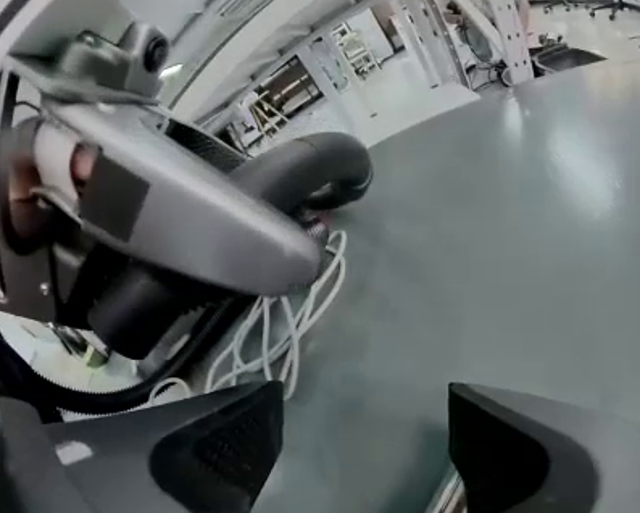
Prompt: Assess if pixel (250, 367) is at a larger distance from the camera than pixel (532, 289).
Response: yep

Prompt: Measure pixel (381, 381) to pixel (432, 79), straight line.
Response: about 195.8 centimetres

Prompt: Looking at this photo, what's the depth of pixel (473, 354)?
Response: about 15.7 centimetres

